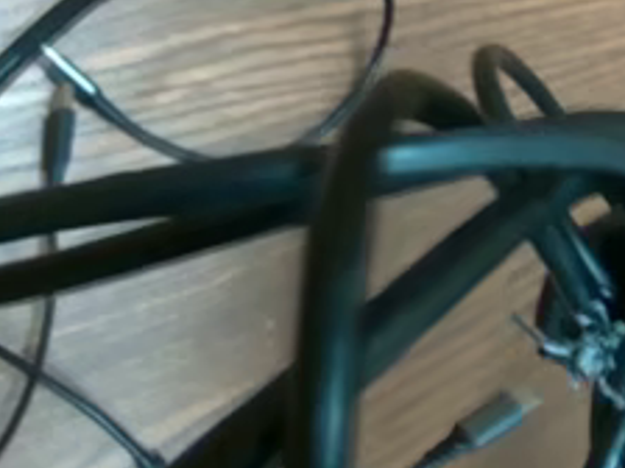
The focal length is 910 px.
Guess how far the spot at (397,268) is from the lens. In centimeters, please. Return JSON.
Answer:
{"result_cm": 46.1}
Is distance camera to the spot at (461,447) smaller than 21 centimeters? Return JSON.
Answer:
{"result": false}
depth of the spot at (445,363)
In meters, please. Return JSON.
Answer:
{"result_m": 0.472}
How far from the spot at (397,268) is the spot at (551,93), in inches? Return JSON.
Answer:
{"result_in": 5.4}
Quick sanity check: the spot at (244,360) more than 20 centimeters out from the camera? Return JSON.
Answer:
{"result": true}
